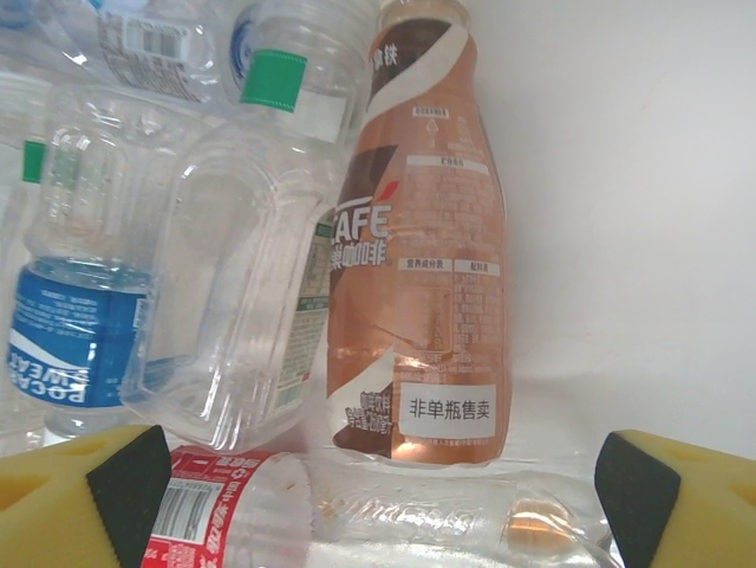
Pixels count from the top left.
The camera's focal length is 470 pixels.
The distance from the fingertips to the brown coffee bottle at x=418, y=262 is 5 cm.
